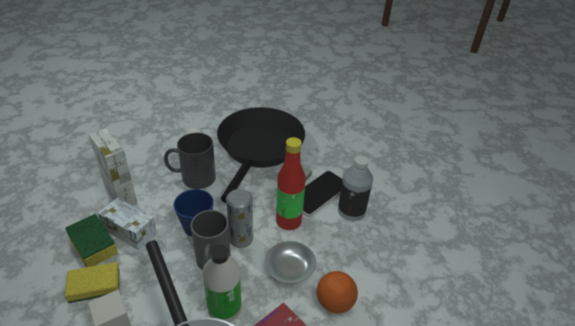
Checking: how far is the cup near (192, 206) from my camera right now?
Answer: 1.007 m
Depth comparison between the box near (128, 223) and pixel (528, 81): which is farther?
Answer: pixel (528, 81)
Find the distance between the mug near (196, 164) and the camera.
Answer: 1.046 m
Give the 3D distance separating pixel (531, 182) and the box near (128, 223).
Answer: 1.004 m
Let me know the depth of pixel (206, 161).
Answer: 1.053 m
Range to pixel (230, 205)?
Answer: 0.883 m
